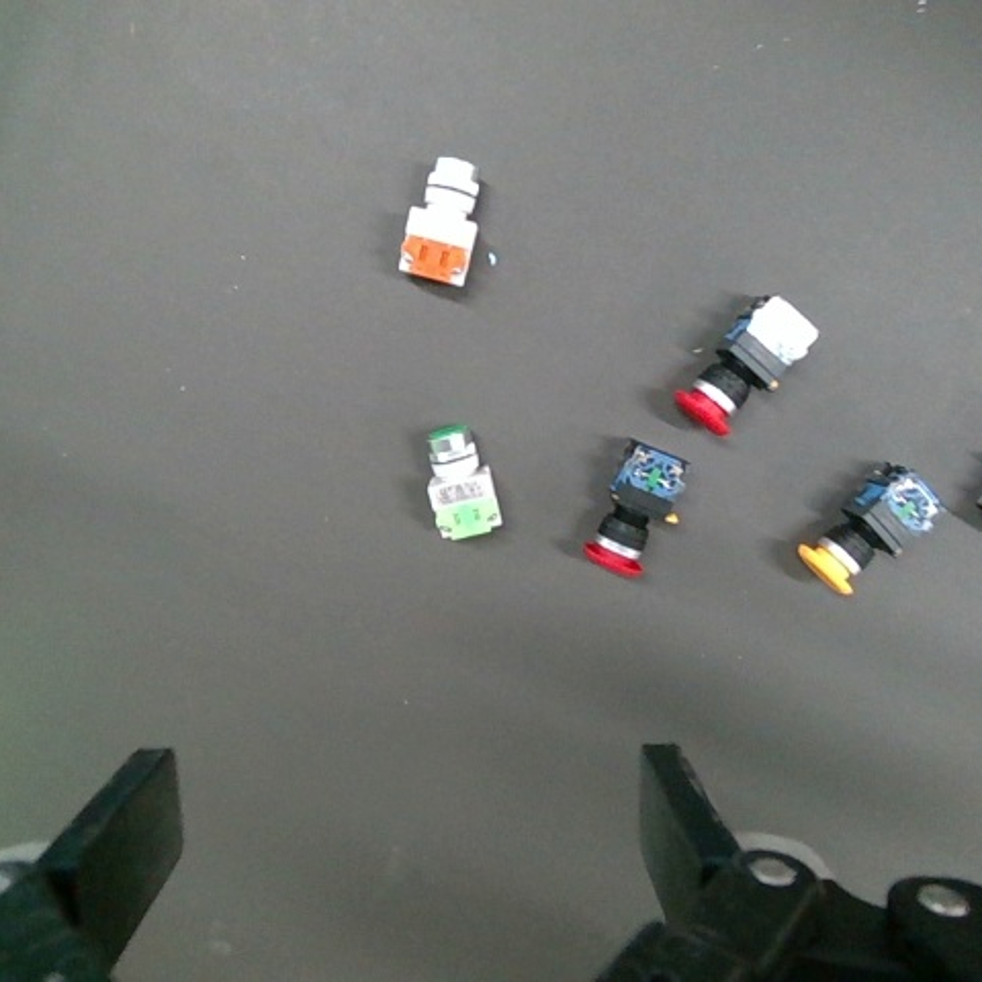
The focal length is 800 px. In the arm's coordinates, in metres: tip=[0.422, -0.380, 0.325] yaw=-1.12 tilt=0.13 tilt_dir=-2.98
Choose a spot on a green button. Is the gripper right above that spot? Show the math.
Green button: pixel (461, 489)
Where the gripper would land: (464, 493)
Error right in the image: about -0.002 m
Error up in the image: about 0.002 m
Image right, in the arm's axes = (cos(yaw), sin(yaw)) = (cos(-1.12), sin(-1.12)) = (0.436, -0.900)
Image up, in the arm's axes = (-sin(yaw), cos(yaw)) = (0.900, 0.436)
Move = error right * image right + error up * image up = -0.002 * (0.436, -0.900) + 0.002 * (0.900, 0.436) = (0.001, 0.003) m
Goal = tip + move = (0.422, -0.380) + (0.001, 0.003) = (0.423, -0.377) m
Distance to move = sqrt(0.001^2 + 0.003^2) = 0.003 m
Lined up (within 0.02 m)? 0.003 < 0.02, so yes
